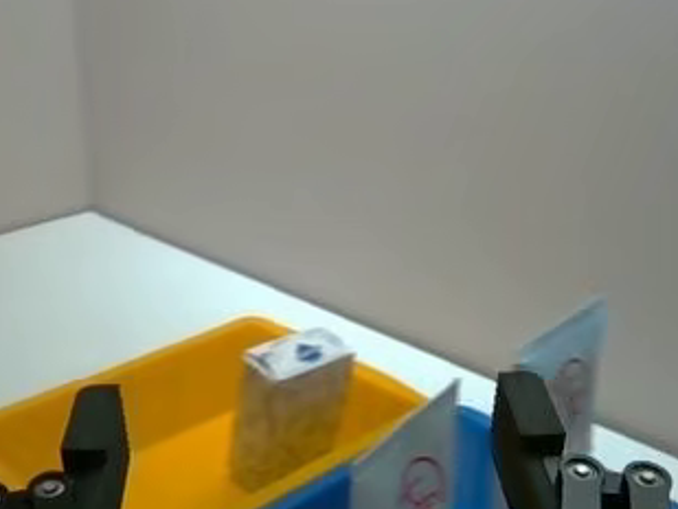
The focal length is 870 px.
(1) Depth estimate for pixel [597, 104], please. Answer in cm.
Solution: 57.1cm.
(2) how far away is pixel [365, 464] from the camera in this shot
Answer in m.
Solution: 0.285m.
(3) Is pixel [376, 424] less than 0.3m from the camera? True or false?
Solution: False.
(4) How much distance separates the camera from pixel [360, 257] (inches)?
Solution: 29.7in.
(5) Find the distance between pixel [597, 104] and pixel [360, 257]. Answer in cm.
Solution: 25.6cm.
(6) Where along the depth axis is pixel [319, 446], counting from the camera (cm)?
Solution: 52.8cm.
